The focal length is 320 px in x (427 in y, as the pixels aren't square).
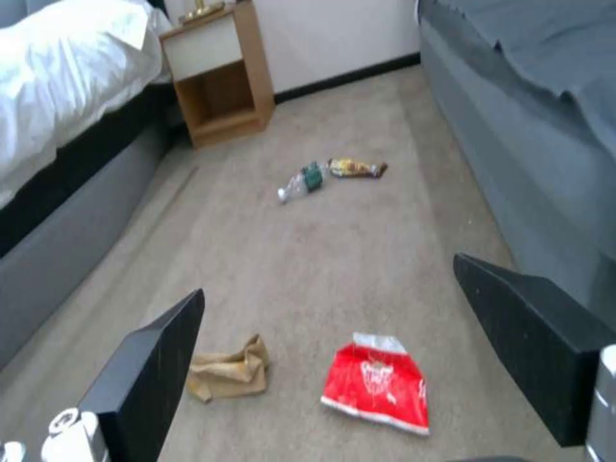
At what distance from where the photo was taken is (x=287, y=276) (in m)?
0.777

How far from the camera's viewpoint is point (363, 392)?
49.2 centimetres

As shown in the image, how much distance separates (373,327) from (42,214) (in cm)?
98.8

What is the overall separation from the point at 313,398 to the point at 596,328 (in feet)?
1.669

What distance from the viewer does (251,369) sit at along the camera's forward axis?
55.8 cm

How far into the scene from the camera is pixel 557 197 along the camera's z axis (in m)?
0.394

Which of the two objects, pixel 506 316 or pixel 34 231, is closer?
pixel 506 316

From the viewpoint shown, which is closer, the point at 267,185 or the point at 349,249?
the point at 349,249

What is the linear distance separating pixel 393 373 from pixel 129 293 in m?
0.771

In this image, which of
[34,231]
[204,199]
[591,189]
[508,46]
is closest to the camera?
[591,189]

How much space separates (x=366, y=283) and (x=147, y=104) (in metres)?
1.247

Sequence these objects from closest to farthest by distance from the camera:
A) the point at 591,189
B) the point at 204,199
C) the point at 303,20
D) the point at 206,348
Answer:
the point at 591,189 < the point at 206,348 < the point at 204,199 < the point at 303,20

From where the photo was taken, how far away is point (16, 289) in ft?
2.760

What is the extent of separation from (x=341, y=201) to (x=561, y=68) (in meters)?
0.591

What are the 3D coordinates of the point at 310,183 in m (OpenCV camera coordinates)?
(0.009, -0.103, 1.003)

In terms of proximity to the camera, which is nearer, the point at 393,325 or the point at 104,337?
the point at 393,325

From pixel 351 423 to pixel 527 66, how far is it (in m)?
0.483

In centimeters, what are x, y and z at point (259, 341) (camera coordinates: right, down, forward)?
(-8.5, 15.2, 56.1)

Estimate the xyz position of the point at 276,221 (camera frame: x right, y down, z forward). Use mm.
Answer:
(-93, -14, 965)

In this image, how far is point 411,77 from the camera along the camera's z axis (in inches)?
60.13

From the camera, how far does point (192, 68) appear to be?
148.2cm

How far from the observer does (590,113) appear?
0.329 meters

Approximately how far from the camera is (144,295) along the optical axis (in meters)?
0.882
